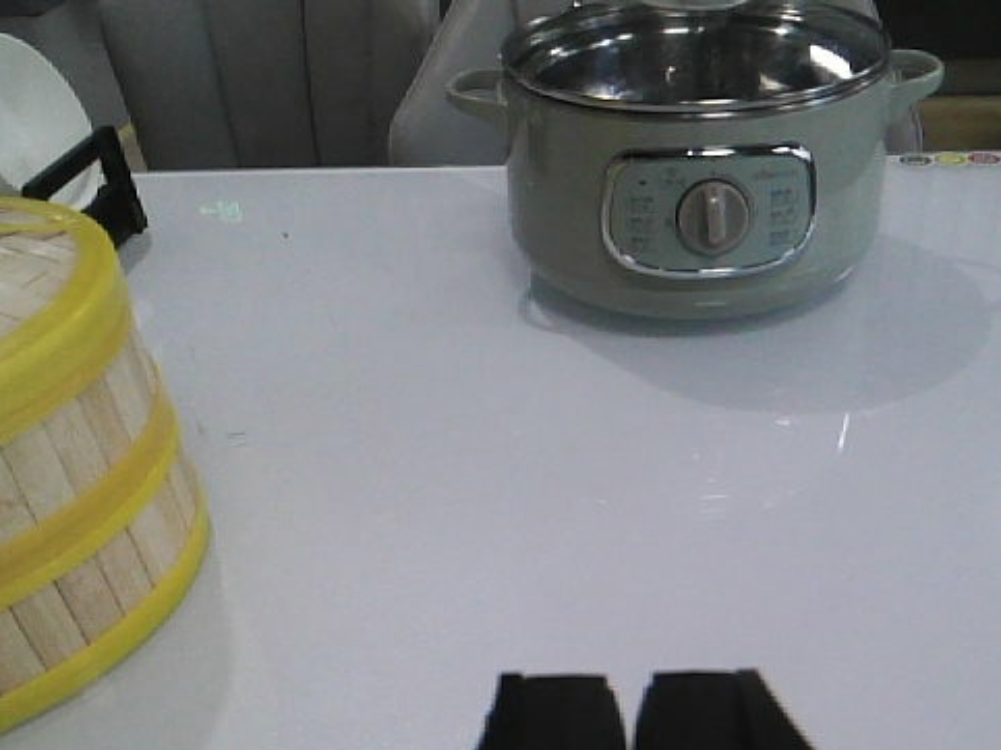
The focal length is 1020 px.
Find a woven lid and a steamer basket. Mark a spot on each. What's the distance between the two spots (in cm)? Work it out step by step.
Woven lid: at (48, 315), depth: about 38.4 cm
Steamer basket: at (83, 512), depth: about 39.9 cm
Gap in the image plane: about 7.4 cm
Depth gap = 39.9 - 38.4 = 1.5 cm
Distance = sqrt(gap in the image plane^2 + depth gap^2) = sqrt(7.4^2 + 1.5^2) = 7.6 cm
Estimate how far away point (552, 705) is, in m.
0.107
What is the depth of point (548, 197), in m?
0.603
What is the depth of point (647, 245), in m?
0.576
